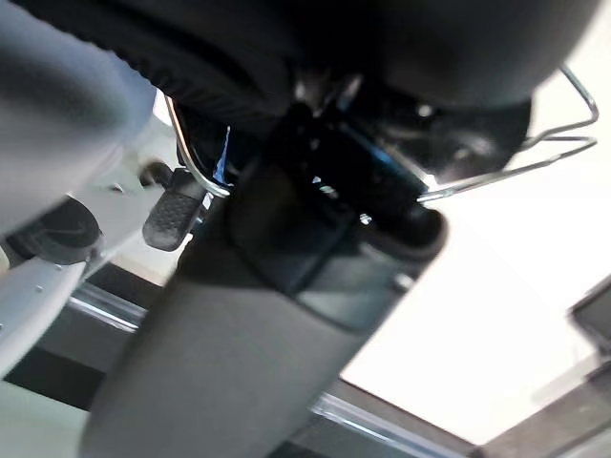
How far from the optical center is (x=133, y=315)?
566 millimetres

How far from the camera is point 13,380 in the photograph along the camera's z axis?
57.2cm

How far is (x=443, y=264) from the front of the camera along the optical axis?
2.296 ft

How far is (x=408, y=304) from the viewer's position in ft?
2.46

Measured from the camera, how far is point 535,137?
0.58m

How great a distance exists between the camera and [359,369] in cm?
84.9

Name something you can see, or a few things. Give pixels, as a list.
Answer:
- wire handle [211, 186]

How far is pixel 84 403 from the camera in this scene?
0.62 m
